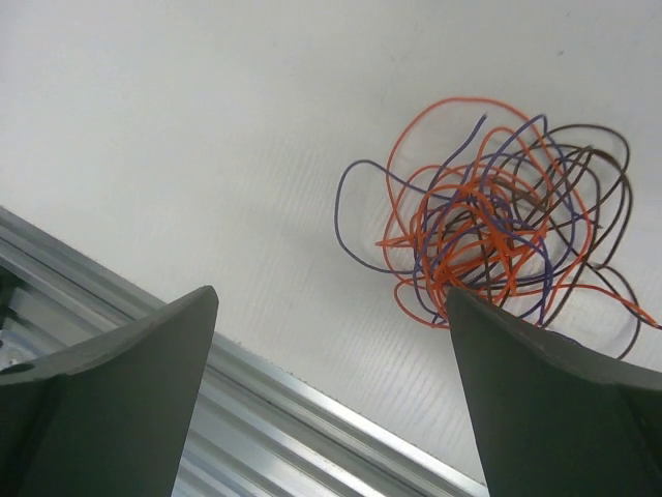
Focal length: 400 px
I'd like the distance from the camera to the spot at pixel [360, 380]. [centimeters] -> I'd estimate 27.7 cm.
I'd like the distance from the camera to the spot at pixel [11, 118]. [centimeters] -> I'd estimate 35.7 cm.
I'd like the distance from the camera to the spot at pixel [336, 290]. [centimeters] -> I'd estimate 28.0 cm.
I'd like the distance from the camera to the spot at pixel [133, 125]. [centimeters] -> I'd estimate 32.1 cm.
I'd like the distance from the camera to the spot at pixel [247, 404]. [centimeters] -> I'd estimate 30.2 cm.
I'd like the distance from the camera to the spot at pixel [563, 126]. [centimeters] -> I'd estimate 24.0 cm.
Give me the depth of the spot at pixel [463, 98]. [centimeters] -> Close to 25.5 cm.
